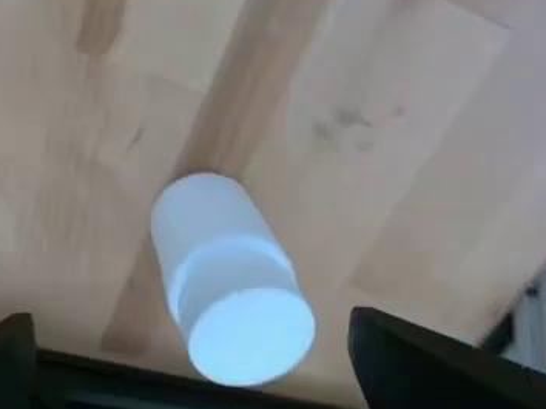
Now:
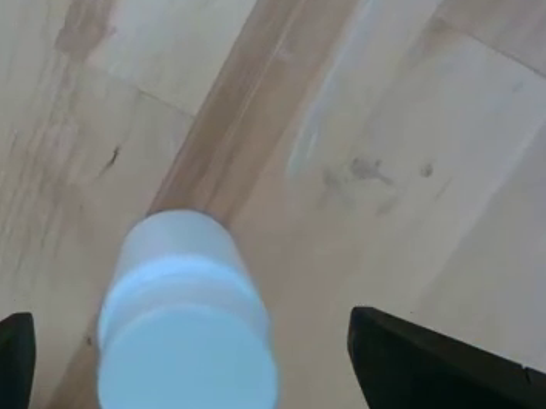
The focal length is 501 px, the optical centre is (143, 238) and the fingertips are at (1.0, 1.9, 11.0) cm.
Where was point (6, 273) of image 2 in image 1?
[56, 246]
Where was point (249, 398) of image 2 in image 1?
[293, 335]
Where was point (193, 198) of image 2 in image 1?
[208, 161]
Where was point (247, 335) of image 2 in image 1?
[287, 298]
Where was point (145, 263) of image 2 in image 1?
[193, 245]
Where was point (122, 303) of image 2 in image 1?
[188, 287]
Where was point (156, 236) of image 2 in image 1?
[192, 210]
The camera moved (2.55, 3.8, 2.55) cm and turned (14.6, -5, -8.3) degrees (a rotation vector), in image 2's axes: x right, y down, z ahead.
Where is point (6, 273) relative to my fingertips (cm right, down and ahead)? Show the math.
Match in image 1: (56, 246)
Lens distortion: small
Without the rotation = (56, 246) rotated by (-14.6, 5, 8.3) degrees = (89, 366)
Shift in y = 366 - 273 = 93 px
Pixels from centre = 366 - 238 = 128 px
Depth = (focal length · move down - pixels from centre · move ahead) / shift = (501 · 3.8 - 128 · 2.55) / 93 = (1903.8 - 326.4) / 93 = 1577.4 / 93 = 17.0 cm
Right of the camera = (x - centre x) · depth / focal length = (6 - 143) · 17.0 / 501 = -4.6 cm
Down from the camera = (y - centre y) · depth / focal length = (273 - 238) · 17.0 / 501 = 1.2 cm
From the fingertips = (right, down, depth) - fingertips = (-4.6, 1.2, 17.0) - (1.0, 1.9, 11.0) = (-5.6, -0.7, 6.0) cm
Between the fingers? no
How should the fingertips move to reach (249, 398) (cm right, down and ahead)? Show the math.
Match in image 1: (293, 335)
Lens distortion: small
Without the rotation = (293, 335) rotated by (-14.6, 5, 8.3) degrees = (331, 511)
Shift in y = 511 - 398 = 113 px
Pixels from centre = 511 - 238 = 273 px
Depth = (focal length · move down - pixels from centre · move ahead) / shift = (501 · 3.8 - 273 · 2.55) / 113 = (1903.8 - 696.15) / 113 = 1207.65 / 113 = 10.7 cm
Right of the camera = (x - centre x) · depth / focal length = (249 - 143) · 10.7 / 501 = 2.3 cm
Down from the camera = (y - centre y) · depth / focal length = (398 - 238) · 10.7 / 501 = 3.4 cm
From the fingertips = (right, down, depth) - fingertips = (2.3, 3.4, 10.7) - (1.0, 1.9, 11.0) = (1.3, 1.5, -0.3) cm
Between the fingers? maybe
